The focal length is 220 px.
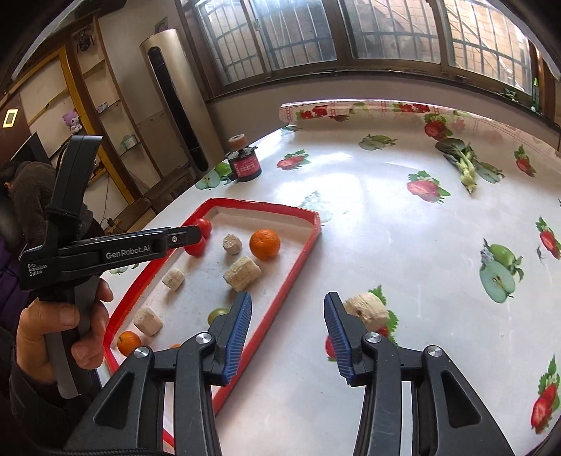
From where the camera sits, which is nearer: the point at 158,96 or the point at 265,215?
the point at 265,215

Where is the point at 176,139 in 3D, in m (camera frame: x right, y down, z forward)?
(-1.066, -0.992, 1.729)

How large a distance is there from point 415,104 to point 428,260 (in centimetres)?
37.2

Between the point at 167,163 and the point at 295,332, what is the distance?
7.055 feet

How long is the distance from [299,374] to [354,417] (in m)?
0.06

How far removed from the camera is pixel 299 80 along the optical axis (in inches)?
45.65

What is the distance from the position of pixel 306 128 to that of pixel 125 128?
1855 mm

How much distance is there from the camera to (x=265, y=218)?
1.020 ft

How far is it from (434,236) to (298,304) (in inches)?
7.27

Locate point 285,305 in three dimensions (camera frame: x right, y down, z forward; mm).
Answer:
(-1, 66, 216)

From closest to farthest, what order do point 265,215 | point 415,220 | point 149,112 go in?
point 415,220, point 265,215, point 149,112

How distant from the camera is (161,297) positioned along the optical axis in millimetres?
261

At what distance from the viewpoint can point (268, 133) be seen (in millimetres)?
1663

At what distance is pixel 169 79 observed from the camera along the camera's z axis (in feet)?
3.98

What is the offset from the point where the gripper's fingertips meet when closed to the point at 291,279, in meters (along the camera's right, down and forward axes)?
(0.005, 0.001, 0.083)

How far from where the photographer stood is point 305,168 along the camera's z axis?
1.305ft

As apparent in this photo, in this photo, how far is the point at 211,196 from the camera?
1.362 feet

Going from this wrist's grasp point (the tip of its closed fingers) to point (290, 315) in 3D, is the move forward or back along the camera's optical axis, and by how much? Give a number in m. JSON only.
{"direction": "forward", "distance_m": 0.077}

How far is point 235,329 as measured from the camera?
87 mm

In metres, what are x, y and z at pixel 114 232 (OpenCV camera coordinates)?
(-1.471, -0.077, 1.419)

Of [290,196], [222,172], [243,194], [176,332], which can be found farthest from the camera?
[222,172]

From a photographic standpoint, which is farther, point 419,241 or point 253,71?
point 253,71

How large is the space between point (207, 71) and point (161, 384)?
7.539 ft

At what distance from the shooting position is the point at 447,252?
202 mm

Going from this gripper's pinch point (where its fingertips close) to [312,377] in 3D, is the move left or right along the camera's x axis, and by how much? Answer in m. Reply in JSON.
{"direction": "right", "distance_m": 0.022}

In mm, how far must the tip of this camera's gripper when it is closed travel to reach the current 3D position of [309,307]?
87
